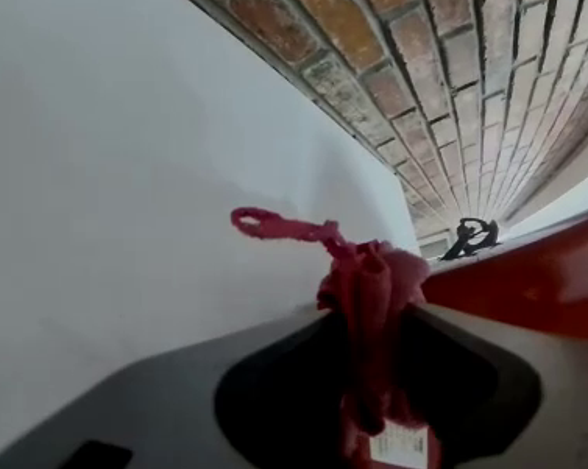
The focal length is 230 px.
direct distance the cloth at (365,303)–pixel (434,276) (cm) = 6.0
direct distance pixel (448,290)–pixel (161,130) (cm) = 19.4
direct distance pixel (493,122)–pixel (323,116) (cm) = 38.7
direct distance pixel (247,315)–pixel (250,141) (cm) = 13.4
